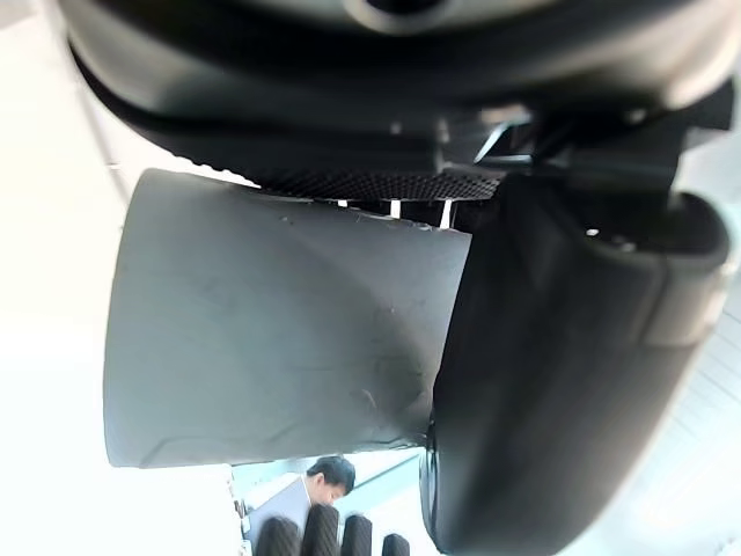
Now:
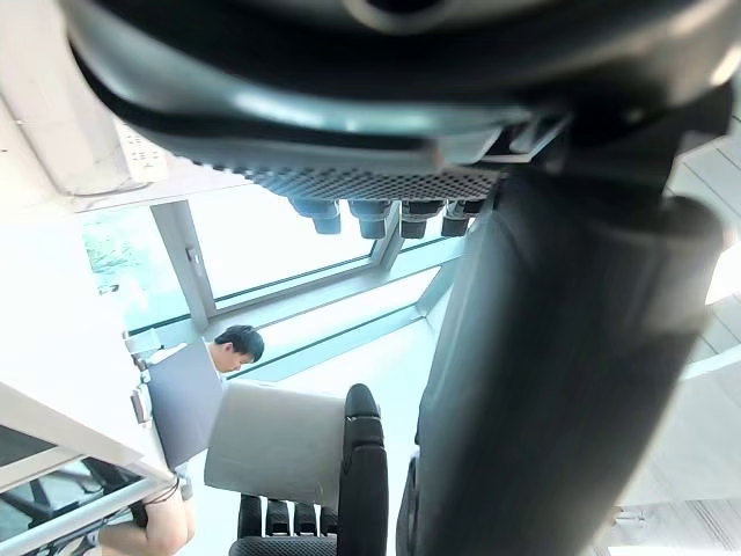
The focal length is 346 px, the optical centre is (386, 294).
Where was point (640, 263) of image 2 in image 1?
on the gripper
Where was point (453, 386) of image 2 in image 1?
moved
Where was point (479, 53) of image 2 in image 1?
on the gripper
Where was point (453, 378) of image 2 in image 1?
moved
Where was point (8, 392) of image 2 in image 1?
out of view
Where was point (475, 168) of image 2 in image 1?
on the gripper
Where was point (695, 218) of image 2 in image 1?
on the gripper
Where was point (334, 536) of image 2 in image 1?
out of view
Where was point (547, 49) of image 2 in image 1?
on the gripper
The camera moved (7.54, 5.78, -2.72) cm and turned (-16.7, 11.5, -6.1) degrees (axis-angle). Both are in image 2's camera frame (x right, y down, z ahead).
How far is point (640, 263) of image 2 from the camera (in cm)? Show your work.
Match in image 1: it moves with the camera, so can't triangulate
Depth ≈ 4.3 cm
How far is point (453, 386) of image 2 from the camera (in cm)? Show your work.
Match in image 1: it moved, so can't triangulate
Depth ≈ 6.1 cm
